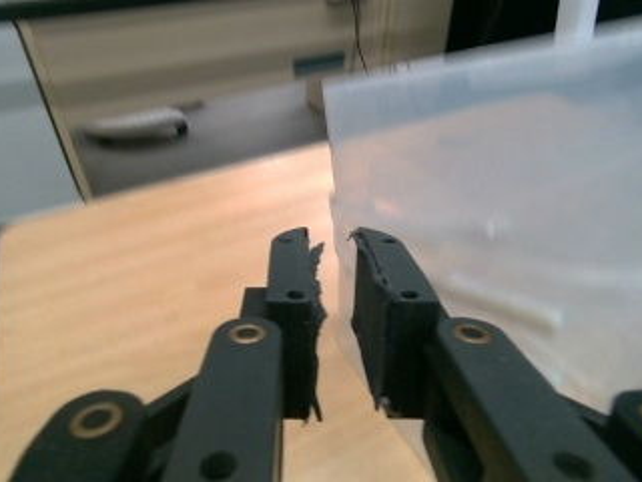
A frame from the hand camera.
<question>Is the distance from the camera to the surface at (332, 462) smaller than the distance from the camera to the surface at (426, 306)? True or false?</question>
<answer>False</answer>
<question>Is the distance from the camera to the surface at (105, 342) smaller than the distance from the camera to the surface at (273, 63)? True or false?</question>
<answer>True</answer>
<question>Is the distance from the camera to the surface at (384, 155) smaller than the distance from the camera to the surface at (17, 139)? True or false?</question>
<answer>True</answer>
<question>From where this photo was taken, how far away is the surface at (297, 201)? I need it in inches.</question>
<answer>18.9</answer>
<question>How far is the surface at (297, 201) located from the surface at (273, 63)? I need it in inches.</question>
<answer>45.9</answer>
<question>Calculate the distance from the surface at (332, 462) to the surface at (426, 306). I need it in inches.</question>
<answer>8.6</answer>
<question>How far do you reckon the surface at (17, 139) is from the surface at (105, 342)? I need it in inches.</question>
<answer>46.2</answer>
